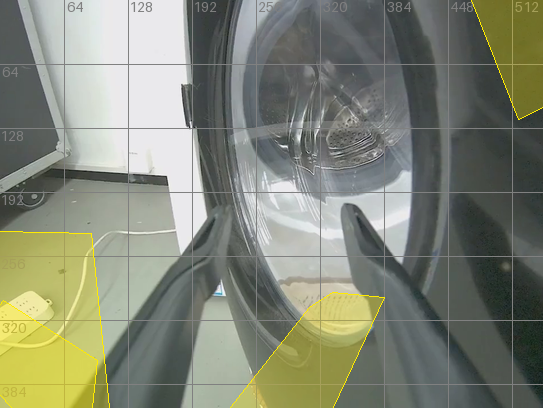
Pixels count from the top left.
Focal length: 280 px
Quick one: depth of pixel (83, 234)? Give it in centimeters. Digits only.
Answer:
91.4
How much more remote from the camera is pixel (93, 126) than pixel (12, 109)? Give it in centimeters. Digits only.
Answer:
23.3
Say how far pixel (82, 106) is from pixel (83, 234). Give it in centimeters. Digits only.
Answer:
47.6
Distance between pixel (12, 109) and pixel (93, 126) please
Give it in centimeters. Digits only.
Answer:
25.5
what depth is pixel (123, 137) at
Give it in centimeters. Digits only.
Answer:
108.4
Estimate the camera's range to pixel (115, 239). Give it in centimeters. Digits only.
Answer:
89.7
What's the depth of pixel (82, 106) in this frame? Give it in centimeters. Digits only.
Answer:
103.0
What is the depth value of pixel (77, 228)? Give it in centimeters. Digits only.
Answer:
93.9
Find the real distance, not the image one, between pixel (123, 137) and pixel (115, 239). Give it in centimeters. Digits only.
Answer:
41.4
